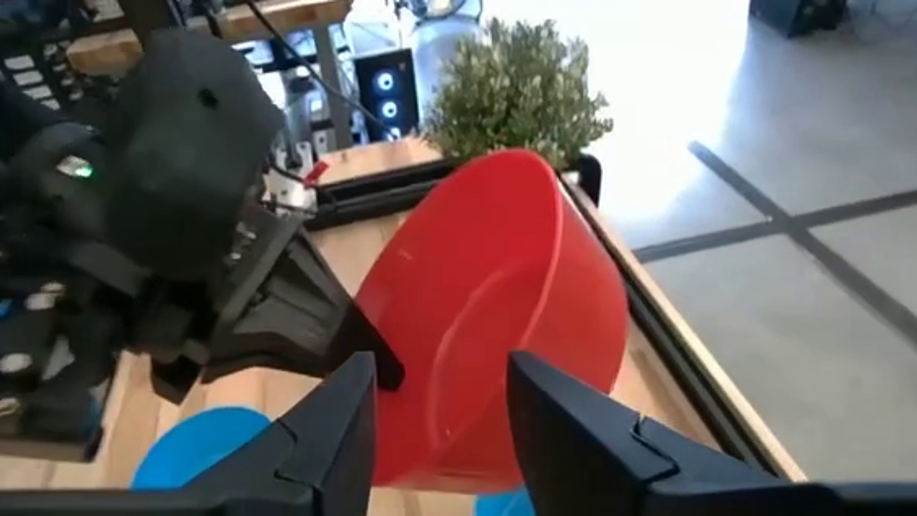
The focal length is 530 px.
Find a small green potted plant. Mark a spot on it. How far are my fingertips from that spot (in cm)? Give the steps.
Where the fingertips would meet: at (454, 382), depth ≈ 10.9 cm
Small green potted plant: at (515, 100), depth ≈ 46.5 cm
Forward = object depth - fingertip depth = 46.5 - 10.9 = 35.6 cm
Right of the fingertips ≈ 8.9 cm
Down from the fingertips ≈ -18.8 cm
Straight-line distance = √(forward² + right² + down²) = √(35.6² + 8.9² + (-18.8)²) = 41.2 cm
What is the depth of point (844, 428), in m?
1.22
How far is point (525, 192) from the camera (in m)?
0.20
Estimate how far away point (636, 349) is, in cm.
46.3
